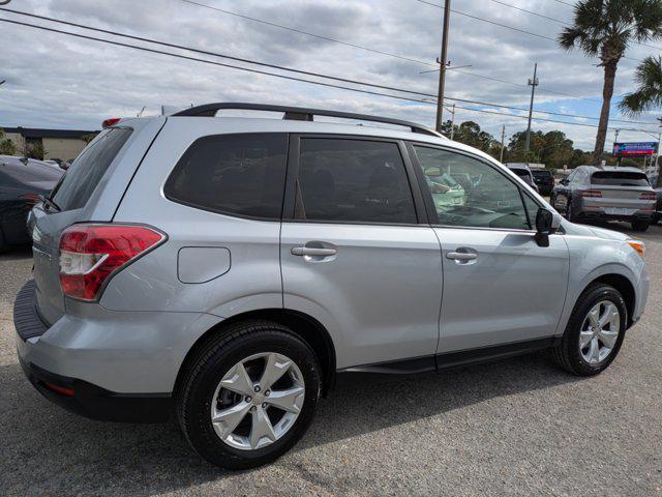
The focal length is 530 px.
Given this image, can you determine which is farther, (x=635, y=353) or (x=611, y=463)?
(x=635, y=353)

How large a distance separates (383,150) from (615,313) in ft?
7.74

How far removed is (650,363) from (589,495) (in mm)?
2209

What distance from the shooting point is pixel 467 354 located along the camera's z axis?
11.0ft

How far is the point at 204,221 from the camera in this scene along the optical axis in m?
2.48

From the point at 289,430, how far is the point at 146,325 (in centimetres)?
95

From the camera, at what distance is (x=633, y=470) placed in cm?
282

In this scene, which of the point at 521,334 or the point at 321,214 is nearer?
the point at 321,214

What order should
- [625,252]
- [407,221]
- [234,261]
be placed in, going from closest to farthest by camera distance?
[234,261] → [407,221] → [625,252]

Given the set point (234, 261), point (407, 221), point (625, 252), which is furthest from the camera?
point (625, 252)

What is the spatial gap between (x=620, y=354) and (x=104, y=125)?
441 centimetres

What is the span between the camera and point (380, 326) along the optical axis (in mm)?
2965

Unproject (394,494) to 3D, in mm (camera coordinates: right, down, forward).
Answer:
(309, 1192, 2562)

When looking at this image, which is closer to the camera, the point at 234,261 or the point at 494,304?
the point at 234,261

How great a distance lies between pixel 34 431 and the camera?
2998 mm

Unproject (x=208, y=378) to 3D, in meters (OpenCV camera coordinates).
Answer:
(-0.57, 0.60, 2.45)

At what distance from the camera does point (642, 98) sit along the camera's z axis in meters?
22.9

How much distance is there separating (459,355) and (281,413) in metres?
1.22

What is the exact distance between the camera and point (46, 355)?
2.39 metres

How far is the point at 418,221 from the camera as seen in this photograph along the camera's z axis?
3104 millimetres

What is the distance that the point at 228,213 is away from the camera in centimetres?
256

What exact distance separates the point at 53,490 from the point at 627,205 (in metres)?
13.8

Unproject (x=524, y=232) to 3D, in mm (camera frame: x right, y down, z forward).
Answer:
(1297, -107, 3533)
